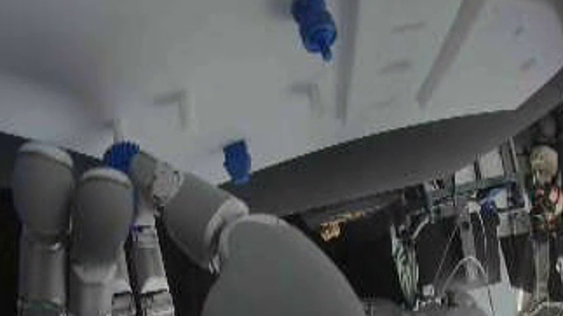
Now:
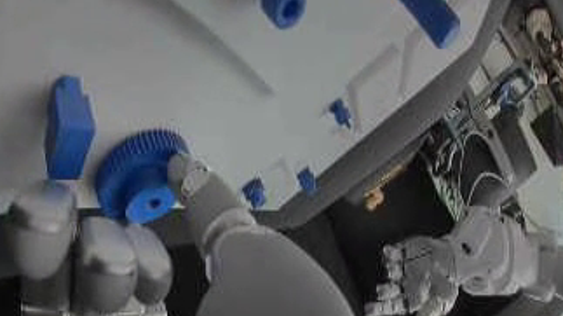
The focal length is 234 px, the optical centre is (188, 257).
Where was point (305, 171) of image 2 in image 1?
[241, 147]
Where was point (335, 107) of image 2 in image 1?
[304, 6]
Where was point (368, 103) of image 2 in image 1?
[374, 61]
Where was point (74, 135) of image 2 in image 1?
moved
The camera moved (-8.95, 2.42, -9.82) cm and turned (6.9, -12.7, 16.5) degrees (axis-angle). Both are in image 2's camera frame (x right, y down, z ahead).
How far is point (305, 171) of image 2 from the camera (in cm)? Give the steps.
Match in image 1: (241, 147)
Lens distortion: too large to triangulate
Depth by eye ≈ 26.1 cm
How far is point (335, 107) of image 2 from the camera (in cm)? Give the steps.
Match in image 1: (304, 6)
Lens distortion: too large to triangulate
Depth by eye ≈ 15.9 cm
